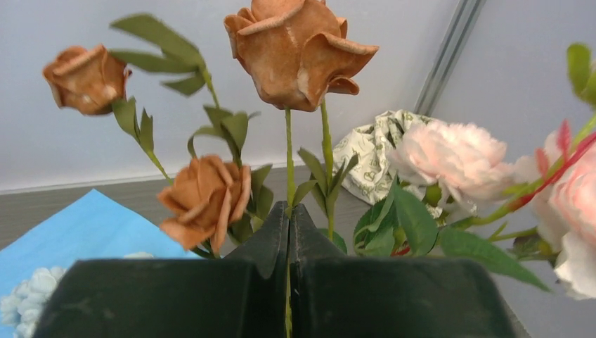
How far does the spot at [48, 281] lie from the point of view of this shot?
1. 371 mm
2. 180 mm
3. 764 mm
1
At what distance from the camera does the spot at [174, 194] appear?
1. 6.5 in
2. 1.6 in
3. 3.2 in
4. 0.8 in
1
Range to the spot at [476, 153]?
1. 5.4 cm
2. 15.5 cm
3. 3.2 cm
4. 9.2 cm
2
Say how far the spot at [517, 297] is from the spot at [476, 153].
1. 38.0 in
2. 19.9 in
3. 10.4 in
2
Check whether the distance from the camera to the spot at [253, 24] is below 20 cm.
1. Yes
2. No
1
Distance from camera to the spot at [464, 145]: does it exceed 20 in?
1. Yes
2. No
2
